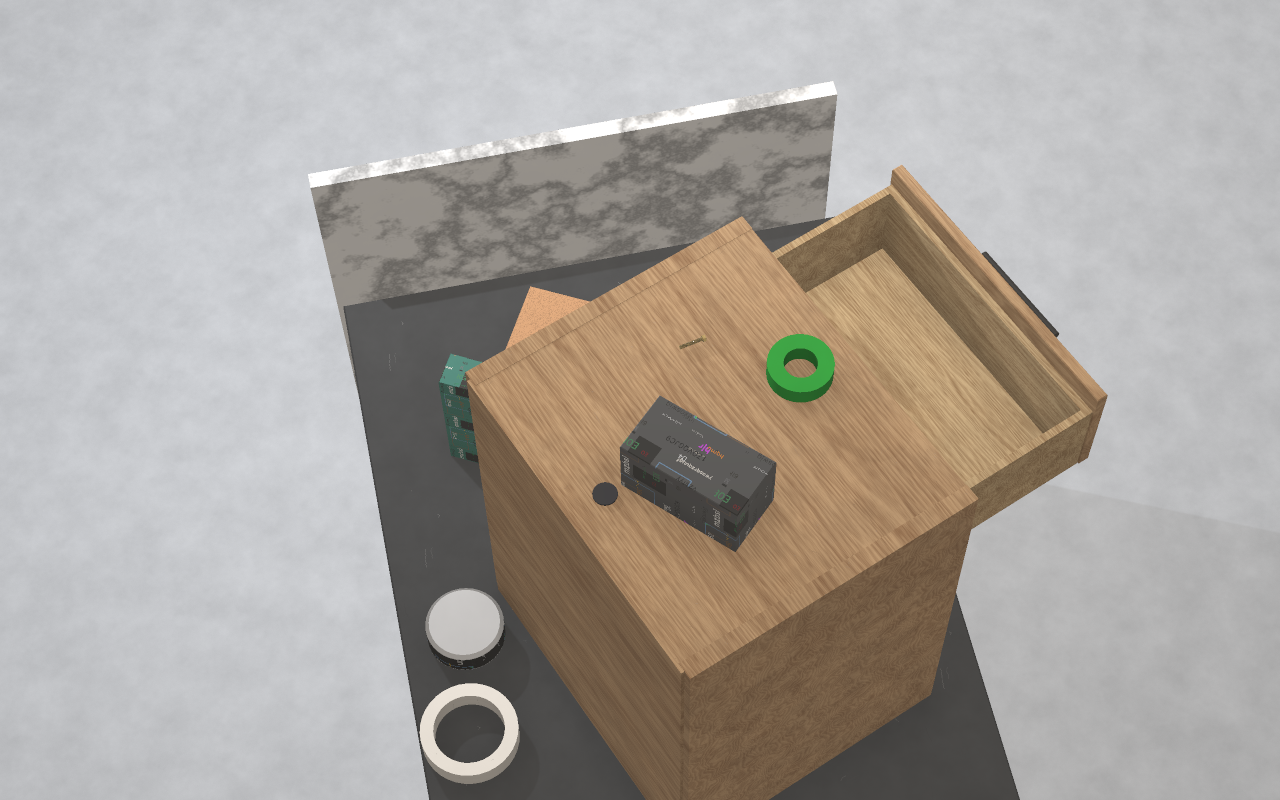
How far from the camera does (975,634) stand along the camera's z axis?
332.5cm

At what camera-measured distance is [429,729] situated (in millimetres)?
2466

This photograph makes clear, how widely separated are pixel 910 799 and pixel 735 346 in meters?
0.565

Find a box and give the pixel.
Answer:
(697, 473)

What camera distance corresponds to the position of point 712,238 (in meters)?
2.259

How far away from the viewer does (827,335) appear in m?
2.203

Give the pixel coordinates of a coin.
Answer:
(605, 493)

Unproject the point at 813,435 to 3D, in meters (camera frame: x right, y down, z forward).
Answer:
(0.160, 0.033, 2.149)

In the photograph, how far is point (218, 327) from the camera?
360.0cm

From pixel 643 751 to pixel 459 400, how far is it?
45.1cm

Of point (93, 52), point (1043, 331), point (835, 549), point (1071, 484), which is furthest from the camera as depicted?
point (93, 52)

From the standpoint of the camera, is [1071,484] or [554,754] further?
[1071,484]

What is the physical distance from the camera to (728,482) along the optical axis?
6.705 ft

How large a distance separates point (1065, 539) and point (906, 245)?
1150 mm

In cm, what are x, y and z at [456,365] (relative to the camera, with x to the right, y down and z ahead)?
(-19.9, -3.7, 252.6)

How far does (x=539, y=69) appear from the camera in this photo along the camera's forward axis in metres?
3.844

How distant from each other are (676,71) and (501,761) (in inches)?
66.20

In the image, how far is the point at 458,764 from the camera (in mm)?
2445

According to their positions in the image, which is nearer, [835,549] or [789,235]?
[835,549]
